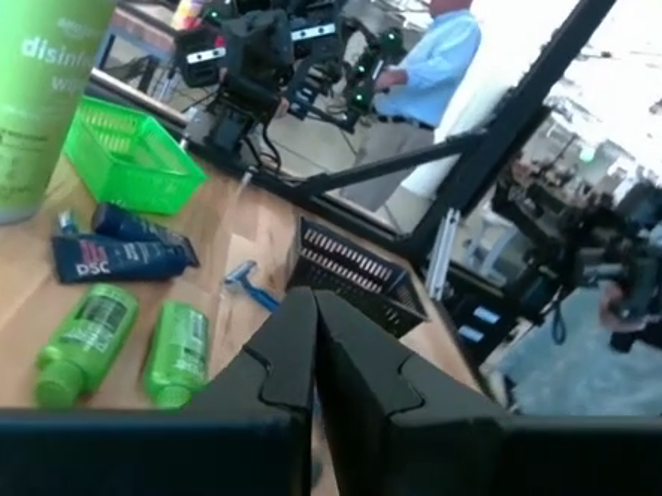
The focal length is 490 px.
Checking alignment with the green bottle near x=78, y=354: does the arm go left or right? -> left
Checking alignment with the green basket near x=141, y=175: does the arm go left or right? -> left
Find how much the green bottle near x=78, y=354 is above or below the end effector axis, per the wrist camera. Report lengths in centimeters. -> down 10.3 cm
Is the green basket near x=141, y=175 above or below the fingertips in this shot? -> above
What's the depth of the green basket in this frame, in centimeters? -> 47.3 cm
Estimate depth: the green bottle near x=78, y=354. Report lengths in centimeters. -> 27.5 cm
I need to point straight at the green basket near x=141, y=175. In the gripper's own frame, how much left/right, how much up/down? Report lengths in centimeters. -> left 13.3 cm and down 5.1 cm
